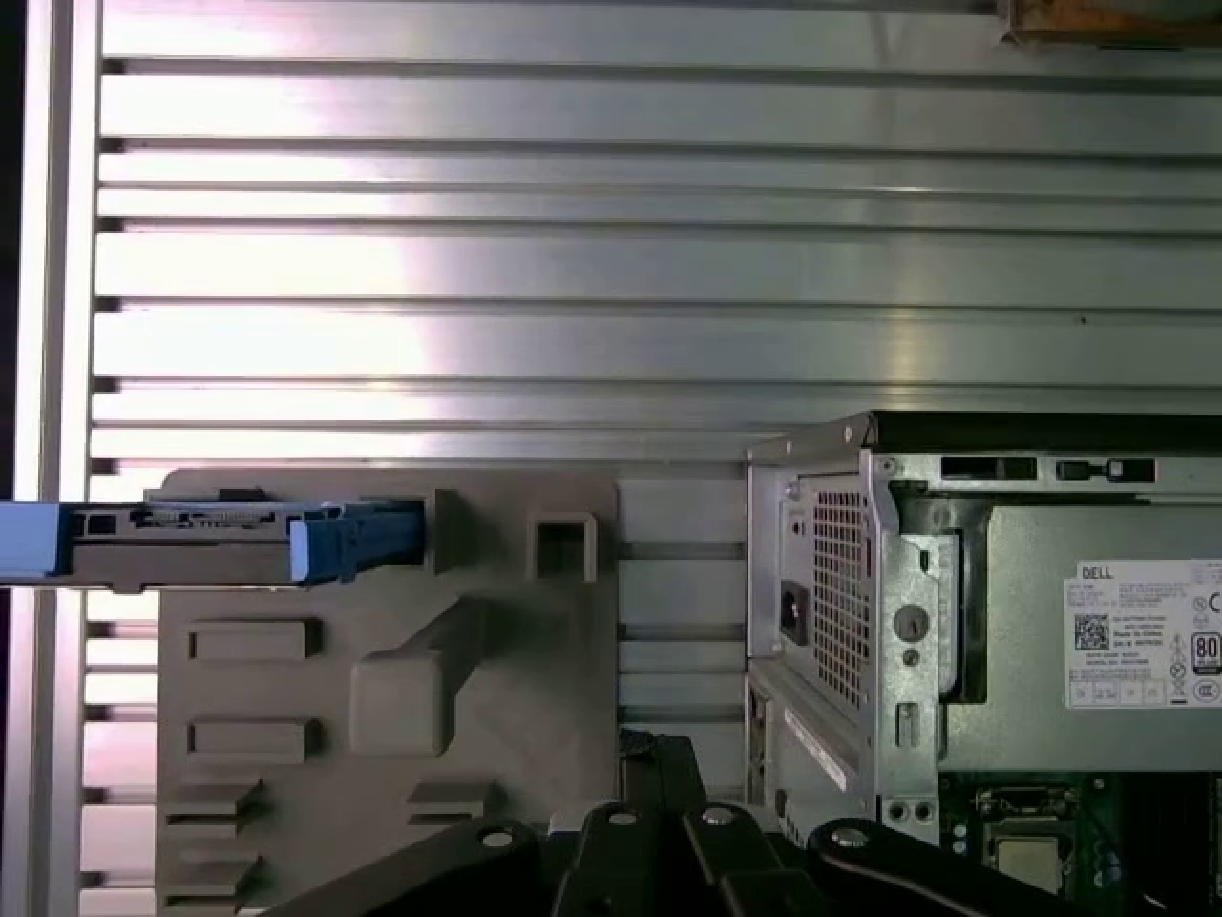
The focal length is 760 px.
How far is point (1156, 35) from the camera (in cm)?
37.8
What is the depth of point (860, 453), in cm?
21.2
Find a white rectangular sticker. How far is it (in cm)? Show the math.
Pixel: (1142, 619)
Edge pixels: (1142, 562), (1142, 707)
Size in pixels = 707 - 562 = 145 px
True size ≈ 4.2 cm
Depth = focal length · true size / size in pixels = 760 · 4.2 / 145 = 22.0 cm
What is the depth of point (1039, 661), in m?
0.214
